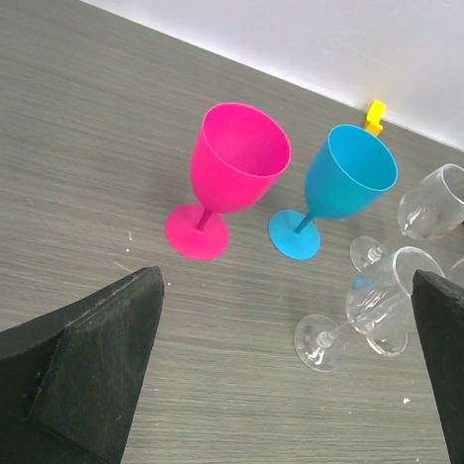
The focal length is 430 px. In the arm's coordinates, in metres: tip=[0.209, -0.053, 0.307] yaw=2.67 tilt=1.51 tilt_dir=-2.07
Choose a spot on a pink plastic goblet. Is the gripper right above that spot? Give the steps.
Pink plastic goblet: at (242, 146)
Where the gripper would land: (136, 434)
Error right in the image ≈ 0.032 m
Error up in the image ≈ 0.247 m
Image right, in the arm's axes = (cos(yaw), sin(yaw)) = (cos(2.67), sin(2.67)) = (-0.891, 0.454)
Image up, in the arm's axes = (-sin(yaw), cos(yaw)) = (-0.454, -0.891)
Move = error right * image right + error up * image up = 0.032 * (-0.891, 0.454) + 0.247 * (-0.454, -0.891) = (-0.141, -0.206) m
New position = tip + move = (0.209, -0.053) + (-0.141, -0.206) = (0.068, -0.259) m
Length of the move = sqrt((-0.141)^2 + (-0.206)^2) = 0.250 m
Lined up (within 0.02 m)? 0.250 >= 0.02, so no
